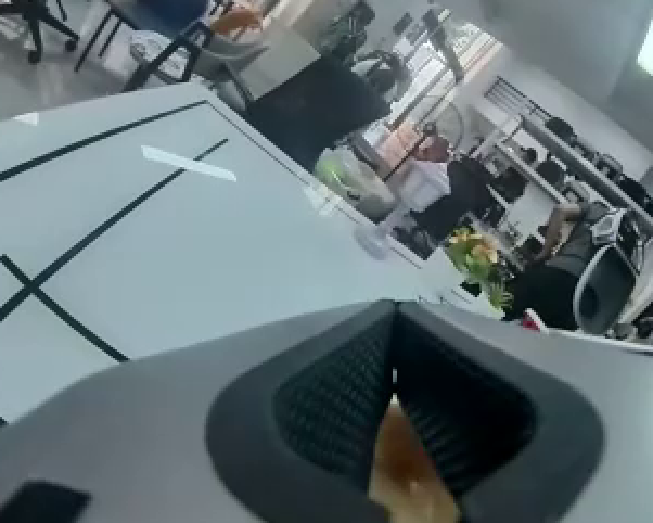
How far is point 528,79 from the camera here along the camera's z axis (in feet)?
9.881

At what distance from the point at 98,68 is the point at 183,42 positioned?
3.110ft

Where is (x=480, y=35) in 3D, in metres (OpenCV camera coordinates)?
(1.914, -2.754, 3.132)

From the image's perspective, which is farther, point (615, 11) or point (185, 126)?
point (615, 11)

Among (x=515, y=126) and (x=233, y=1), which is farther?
(x=515, y=126)

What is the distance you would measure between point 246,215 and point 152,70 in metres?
1.191

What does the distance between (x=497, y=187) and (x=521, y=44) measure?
188.9 centimetres

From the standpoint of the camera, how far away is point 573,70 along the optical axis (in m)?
2.546

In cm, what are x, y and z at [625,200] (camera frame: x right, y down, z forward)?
(272.5, -35.3, 227.4)

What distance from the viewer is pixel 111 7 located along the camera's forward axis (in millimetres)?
1210

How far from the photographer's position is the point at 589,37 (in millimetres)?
2012

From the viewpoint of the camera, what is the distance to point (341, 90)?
1057 millimetres

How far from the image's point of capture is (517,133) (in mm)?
3060

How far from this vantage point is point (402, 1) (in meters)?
3.878

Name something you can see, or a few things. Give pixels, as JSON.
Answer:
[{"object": "plate", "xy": [411, 487]}]

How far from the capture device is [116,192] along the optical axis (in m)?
0.272

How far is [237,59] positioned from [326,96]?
49.5 cm

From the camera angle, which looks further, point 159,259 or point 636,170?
point 636,170
